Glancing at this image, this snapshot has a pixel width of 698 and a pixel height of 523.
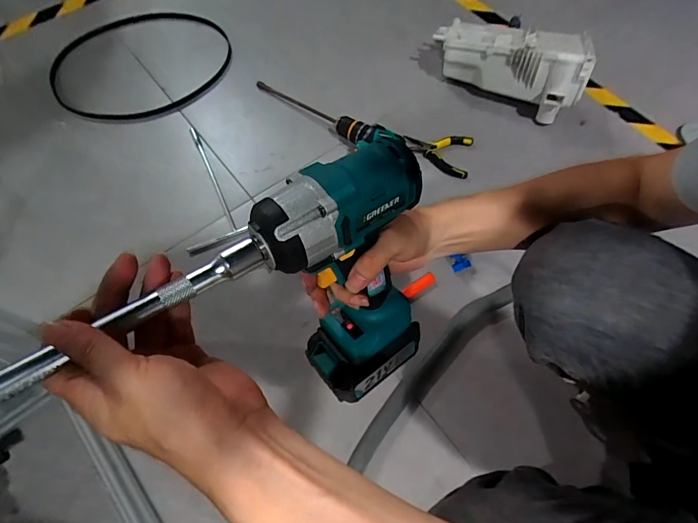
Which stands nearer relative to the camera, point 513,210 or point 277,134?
point 513,210

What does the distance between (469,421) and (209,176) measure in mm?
658

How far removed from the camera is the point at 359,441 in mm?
596

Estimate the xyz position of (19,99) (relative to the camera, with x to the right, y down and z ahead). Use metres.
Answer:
(-0.811, -0.400, 0.959)

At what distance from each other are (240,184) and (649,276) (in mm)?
687

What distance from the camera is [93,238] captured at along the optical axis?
737mm

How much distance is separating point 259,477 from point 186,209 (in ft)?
2.19

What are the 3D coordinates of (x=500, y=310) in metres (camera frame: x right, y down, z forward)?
(0.263, 0.085, 0.677)

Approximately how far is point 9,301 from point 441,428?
0.76 m

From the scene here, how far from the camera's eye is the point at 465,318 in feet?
2.21

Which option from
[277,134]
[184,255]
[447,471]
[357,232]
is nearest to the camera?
[357,232]

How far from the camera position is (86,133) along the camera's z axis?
80.9 cm

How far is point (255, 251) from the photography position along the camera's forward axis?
259 millimetres

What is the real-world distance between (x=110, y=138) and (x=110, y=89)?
0.441 ft

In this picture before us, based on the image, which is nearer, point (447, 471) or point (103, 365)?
point (103, 365)

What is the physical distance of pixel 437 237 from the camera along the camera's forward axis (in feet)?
1.18

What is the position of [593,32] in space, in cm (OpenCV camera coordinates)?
(47.4, -44.5, 75.6)

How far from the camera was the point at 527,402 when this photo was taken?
2.096ft

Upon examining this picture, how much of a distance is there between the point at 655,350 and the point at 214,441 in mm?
315

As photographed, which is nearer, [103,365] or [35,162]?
[103,365]

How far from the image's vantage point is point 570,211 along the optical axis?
1.234 feet

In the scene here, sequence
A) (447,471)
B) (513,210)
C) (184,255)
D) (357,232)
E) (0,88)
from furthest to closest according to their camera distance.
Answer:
1. (0,88)
2. (184,255)
3. (447,471)
4. (513,210)
5. (357,232)

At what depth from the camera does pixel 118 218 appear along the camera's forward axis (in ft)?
2.47
